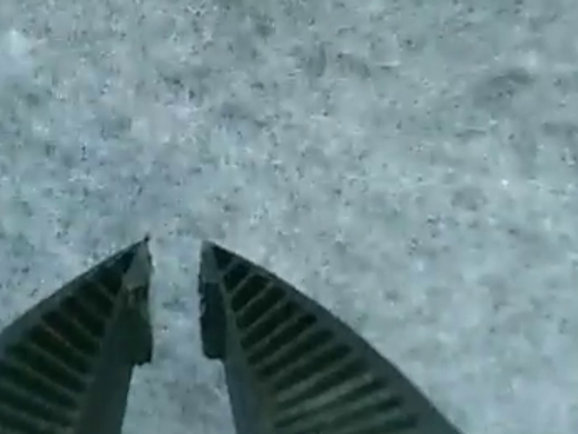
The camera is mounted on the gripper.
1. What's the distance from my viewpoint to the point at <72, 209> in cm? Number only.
13.3
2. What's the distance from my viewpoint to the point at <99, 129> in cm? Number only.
13.3
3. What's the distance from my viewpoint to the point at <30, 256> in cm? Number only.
13.3
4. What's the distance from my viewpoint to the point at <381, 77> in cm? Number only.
13.5
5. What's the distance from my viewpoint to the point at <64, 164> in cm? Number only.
13.3
